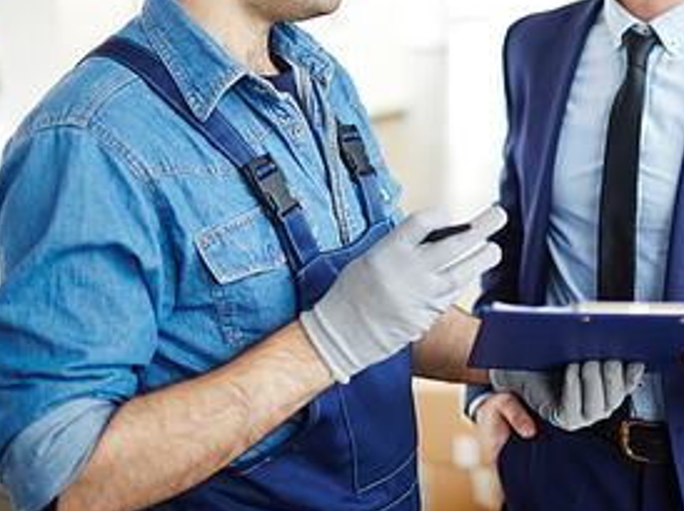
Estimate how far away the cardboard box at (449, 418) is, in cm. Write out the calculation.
Opposite edges: (450, 383), (450, 466)
Physical size ≈ 25.6 cm
Size in the image = 466 - 383 = 83 px
Focal length ≈ 930 px
Depth = focal length * physical size / size in the image = 930 * 25.6 / 83 = 286.8 cm
